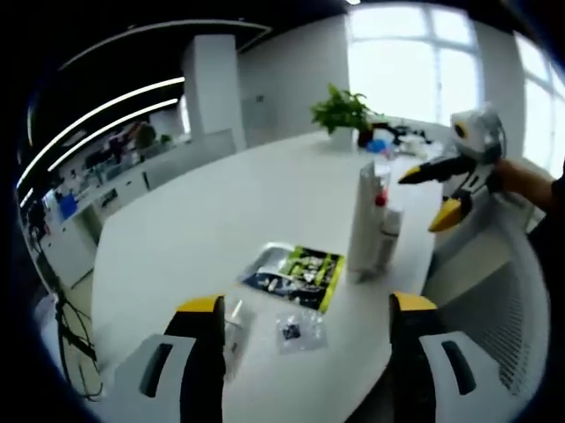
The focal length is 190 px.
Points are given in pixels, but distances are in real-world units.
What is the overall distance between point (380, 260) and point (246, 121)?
351.1cm

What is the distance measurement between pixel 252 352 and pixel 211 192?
576 millimetres

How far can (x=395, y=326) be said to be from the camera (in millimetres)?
80

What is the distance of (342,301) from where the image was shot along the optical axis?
25.2 centimetres

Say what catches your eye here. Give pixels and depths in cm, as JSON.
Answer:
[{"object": "potted plant", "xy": [342, 111], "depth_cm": 89.9}]

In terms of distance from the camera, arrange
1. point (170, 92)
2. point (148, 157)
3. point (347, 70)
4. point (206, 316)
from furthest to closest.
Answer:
point (170, 92) > point (148, 157) > point (347, 70) > point (206, 316)

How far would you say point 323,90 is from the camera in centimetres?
210.3

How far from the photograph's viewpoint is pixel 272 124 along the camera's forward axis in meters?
2.831

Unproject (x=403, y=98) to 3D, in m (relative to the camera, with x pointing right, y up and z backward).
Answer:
(1.194, 1.392, -1.624)

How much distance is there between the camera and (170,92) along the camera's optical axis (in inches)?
121.73

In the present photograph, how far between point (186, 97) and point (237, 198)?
2.683 meters

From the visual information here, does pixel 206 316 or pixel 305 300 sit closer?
pixel 206 316

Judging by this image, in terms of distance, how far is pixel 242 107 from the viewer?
2906 millimetres

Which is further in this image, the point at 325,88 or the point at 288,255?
the point at 325,88

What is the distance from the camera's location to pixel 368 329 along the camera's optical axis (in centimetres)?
20.8

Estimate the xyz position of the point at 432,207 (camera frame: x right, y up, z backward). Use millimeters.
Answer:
(371, 27, -436)

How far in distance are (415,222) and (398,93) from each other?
6.892 ft

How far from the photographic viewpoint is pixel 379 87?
1.710m
